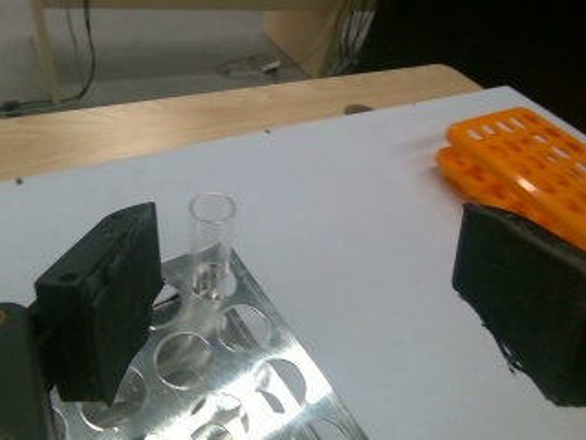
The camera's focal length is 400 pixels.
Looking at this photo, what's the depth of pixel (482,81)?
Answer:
1234 millimeters.
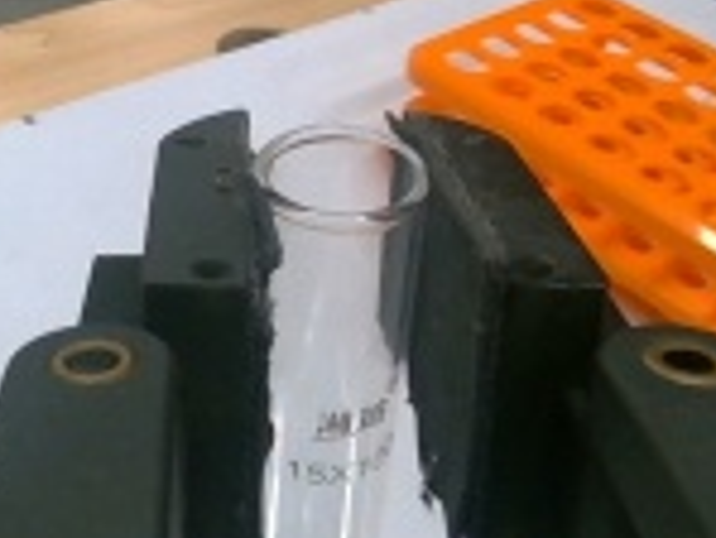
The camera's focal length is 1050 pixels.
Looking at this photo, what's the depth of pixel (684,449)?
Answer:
68 millimeters.
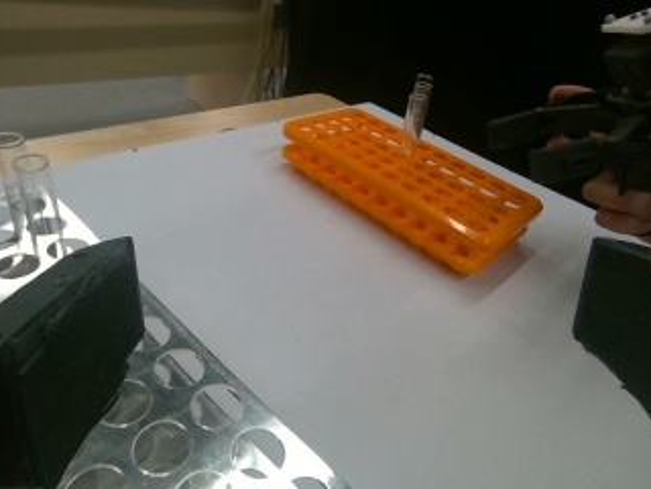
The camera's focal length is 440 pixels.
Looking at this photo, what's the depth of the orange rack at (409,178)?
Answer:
407 millimeters.
